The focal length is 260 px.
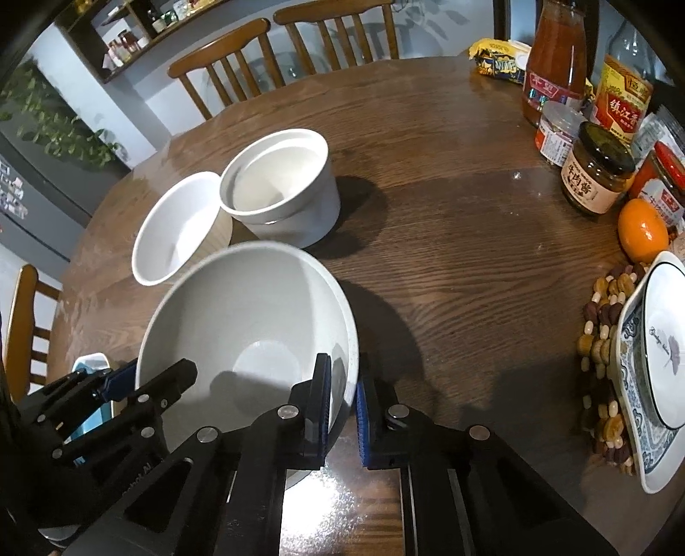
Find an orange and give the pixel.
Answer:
[642, 231]

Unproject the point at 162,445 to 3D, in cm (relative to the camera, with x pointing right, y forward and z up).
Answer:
(-7.4, 7.7, -6.3)

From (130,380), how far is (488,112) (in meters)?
0.417

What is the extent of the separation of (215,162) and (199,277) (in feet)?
0.747

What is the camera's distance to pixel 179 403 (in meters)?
0.137

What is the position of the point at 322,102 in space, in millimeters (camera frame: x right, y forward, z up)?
(-24, 288, 255)

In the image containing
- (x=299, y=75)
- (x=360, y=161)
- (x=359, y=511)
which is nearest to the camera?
(x=359, y=511)

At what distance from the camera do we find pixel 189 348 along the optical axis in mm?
156

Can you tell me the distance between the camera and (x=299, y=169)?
184mm

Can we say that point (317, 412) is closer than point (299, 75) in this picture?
Yes

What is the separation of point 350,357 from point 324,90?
38.2cm

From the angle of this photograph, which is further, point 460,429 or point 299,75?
point 299,75

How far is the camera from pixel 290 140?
6.85 inches

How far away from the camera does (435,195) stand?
0.190 m

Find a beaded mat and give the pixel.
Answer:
[604, 342]

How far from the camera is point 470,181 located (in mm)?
188

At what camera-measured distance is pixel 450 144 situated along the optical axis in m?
0.208

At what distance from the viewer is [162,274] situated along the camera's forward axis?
0.689 feet

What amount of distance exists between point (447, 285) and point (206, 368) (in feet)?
0.562
